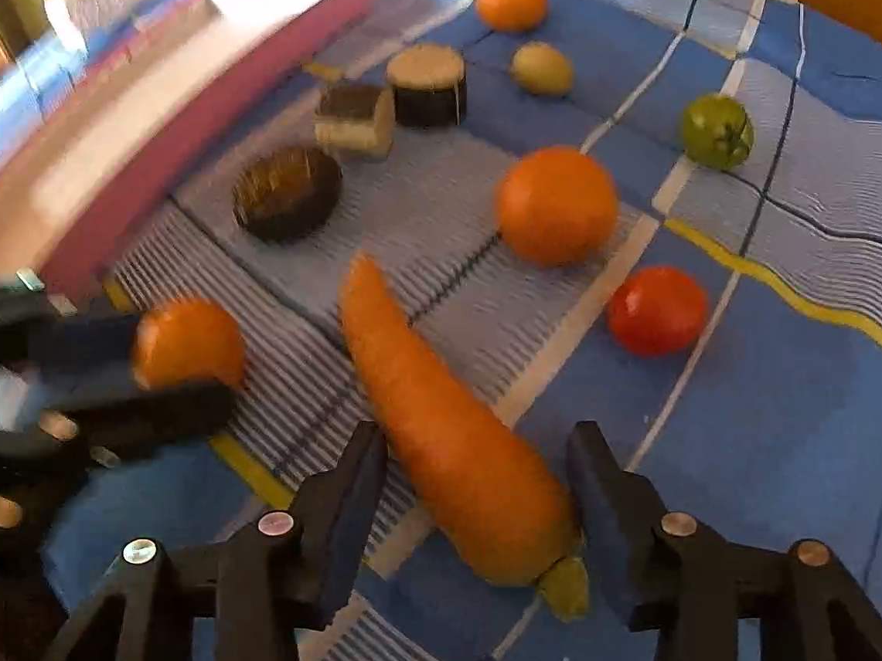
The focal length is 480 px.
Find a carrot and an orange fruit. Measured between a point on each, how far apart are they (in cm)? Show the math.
Carrot: pixel (492, 493), depth ≈ 9.7 cm
Orange fruit: pixel (556, 204), depth ≈ 13.7 cm
Gap in the image plane ≈ 7.4 cm
Depth gap = 13.7 − 9.7 = 4.0 cm
Distance = √(gap in the image plane² + depth gap²) = √(7.4² + 4.0²) = 8.4 cm
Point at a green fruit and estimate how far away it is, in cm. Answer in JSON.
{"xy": [719, 134], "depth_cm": 16.5}
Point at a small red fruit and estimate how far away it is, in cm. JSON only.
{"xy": [659, 312], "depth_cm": 12.6}
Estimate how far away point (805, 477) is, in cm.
11.3
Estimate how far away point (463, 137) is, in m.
0.196
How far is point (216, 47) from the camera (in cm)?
26.8
